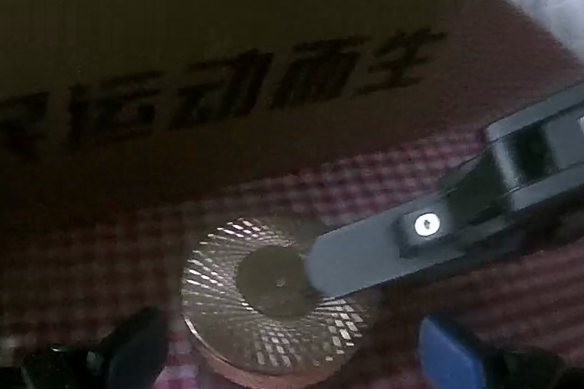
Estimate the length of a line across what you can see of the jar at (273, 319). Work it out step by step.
True size ≈ 4.5 cm
Edge pixels: (184, 319), (375, 319)
Size in the image = 375 - 184 = 191 px
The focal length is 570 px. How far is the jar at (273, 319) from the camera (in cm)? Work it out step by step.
Depth = focal length * true size / size in the image = 570 * 4.5 / 191 = 13.4 cm
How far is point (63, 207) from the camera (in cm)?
19.8
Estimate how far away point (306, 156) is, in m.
0.241
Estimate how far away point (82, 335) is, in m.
0.180
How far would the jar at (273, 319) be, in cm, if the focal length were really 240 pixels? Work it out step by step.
Depth = focal length * true size / size in the image = 240 * 4.5 / 191 = 5.7 cm
